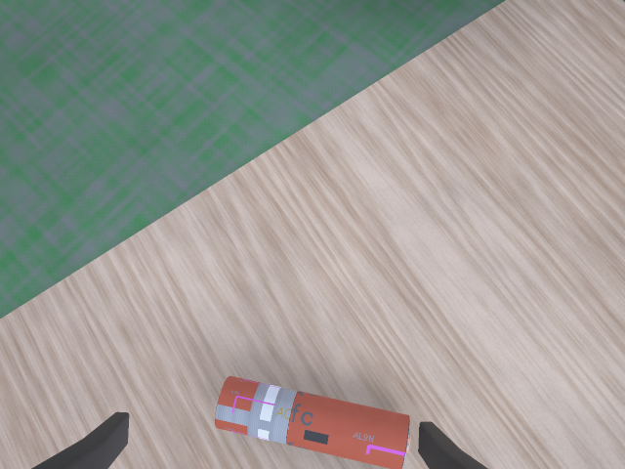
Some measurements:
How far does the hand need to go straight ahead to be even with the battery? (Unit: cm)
2.3 centimeters ahead.

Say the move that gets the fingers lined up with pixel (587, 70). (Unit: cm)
13.2 centimeters right and 12.8 centimeters up.

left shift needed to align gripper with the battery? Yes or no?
No

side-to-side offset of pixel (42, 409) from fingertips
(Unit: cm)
From here, 8.9 centimeters left.

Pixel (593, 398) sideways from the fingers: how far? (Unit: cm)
Approximately 11.2 centimeters right.

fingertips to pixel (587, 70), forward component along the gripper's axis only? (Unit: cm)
Still 7.0 centimeters.

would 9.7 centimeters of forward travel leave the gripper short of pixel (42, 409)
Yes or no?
No

